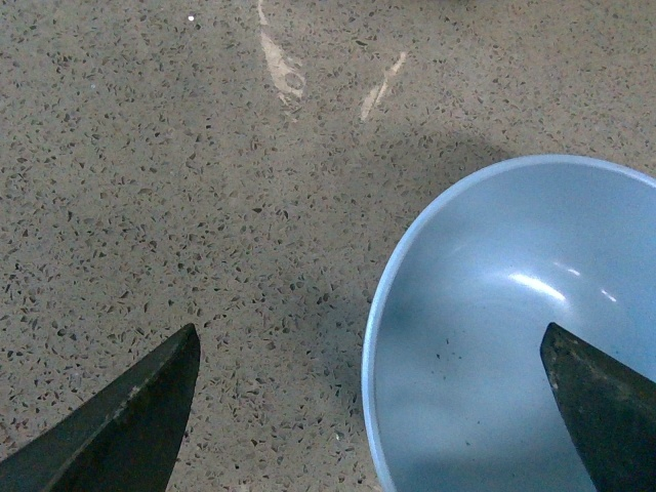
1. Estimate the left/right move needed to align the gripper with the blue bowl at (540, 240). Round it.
Right: 3 in
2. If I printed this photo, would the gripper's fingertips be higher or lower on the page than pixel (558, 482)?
Higher
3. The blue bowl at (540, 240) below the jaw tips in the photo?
No
